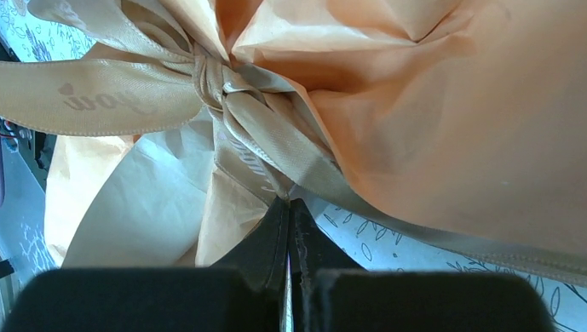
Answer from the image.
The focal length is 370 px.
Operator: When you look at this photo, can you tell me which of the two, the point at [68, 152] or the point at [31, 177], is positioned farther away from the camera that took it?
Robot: The point at [31, 177].
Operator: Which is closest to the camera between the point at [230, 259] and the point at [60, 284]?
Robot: The point at [60, 284].
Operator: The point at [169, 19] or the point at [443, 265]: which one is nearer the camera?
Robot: The point at [169, 19].
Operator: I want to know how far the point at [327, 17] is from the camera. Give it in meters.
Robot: 0.083 metres.
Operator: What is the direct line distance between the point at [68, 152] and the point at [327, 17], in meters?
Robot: 0.119 metres.
